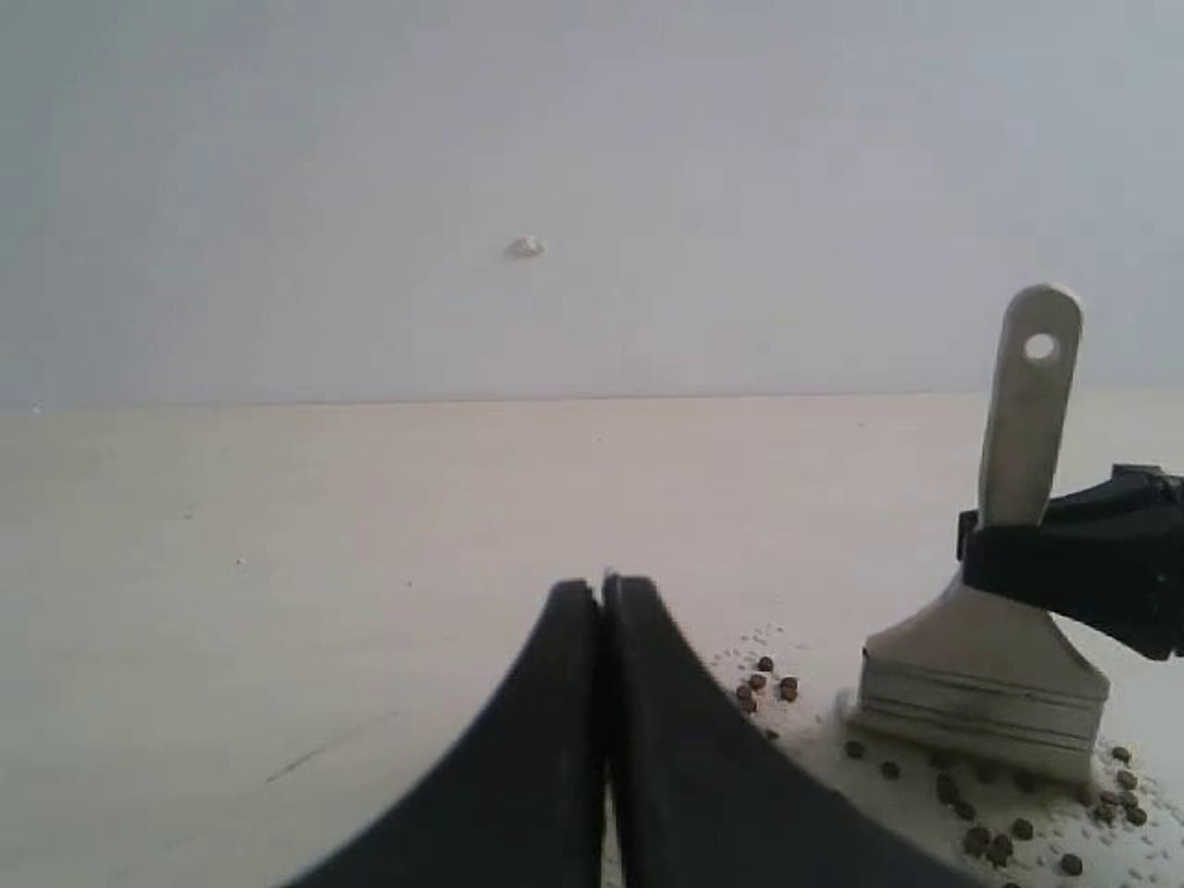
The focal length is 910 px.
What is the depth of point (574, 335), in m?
0.715
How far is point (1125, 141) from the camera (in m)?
0.737
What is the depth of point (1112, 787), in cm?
39.7
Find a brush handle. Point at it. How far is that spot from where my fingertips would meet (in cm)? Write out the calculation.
Where the fingertips would meet: at (601, 645), depth ≈ 12.0 cm
Brush handle: at (1042, 322), depth ≈ 29.0 cm
Ahead = object depth - fingertip depth = 29.0 - 12.0 = 17.0 cm
Right of the fingertips ≈ 14.1 cm
Down from the fingertips ≈ -5.7 cm
Straight-line distance = sqrt(ahead^2 + right^2 + down^2) = sqrt(17.0^2 + 14.1^2 + (-5.7)^2) = 22.8 cm
